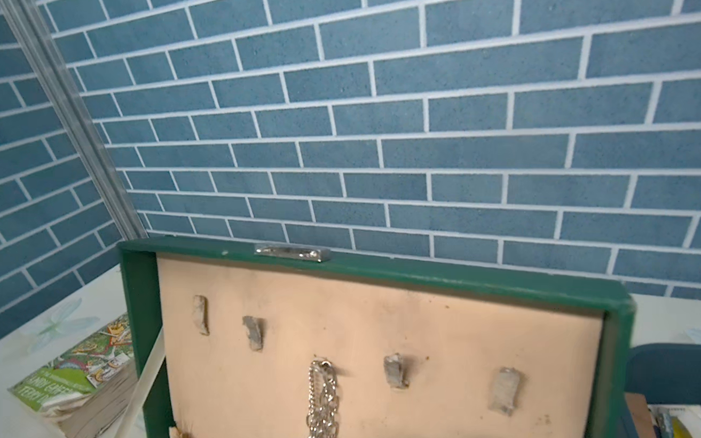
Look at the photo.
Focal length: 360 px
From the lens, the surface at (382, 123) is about 46.9 centimetres away.
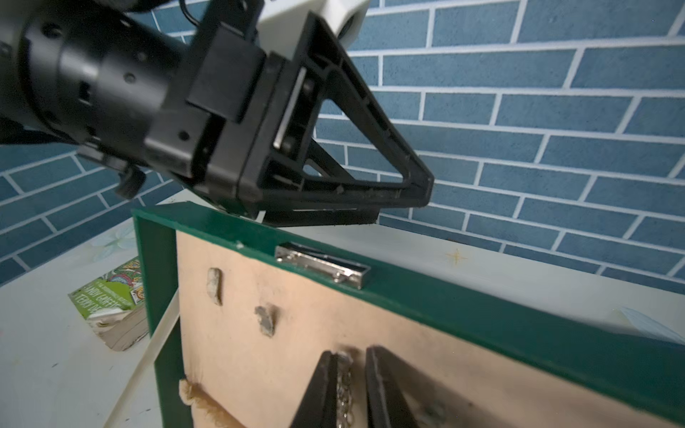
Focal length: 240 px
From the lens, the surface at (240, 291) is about 12.4 centimetres away.
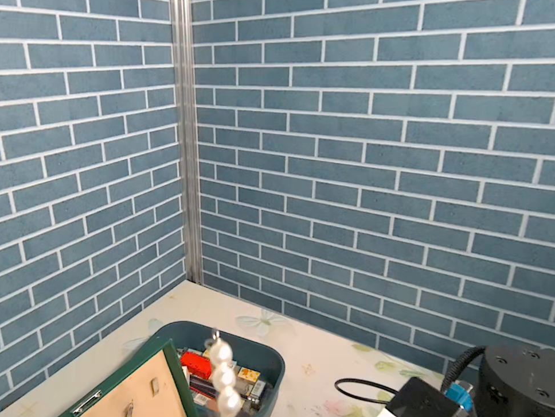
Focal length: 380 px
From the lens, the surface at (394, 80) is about 67.5 centimetres away.
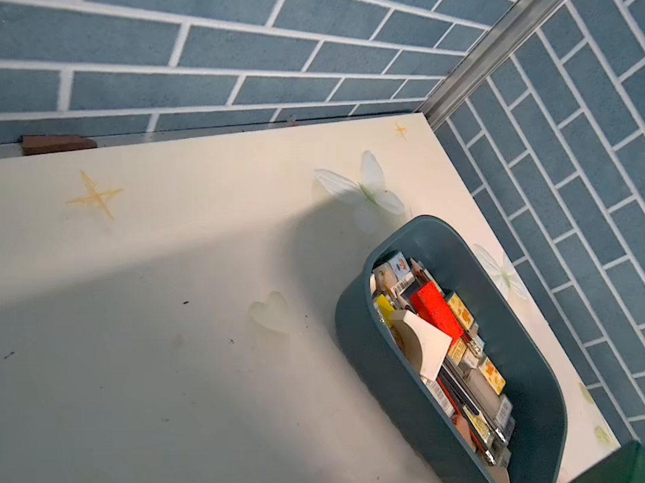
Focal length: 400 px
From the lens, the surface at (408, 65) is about 49.9 centimetres away.
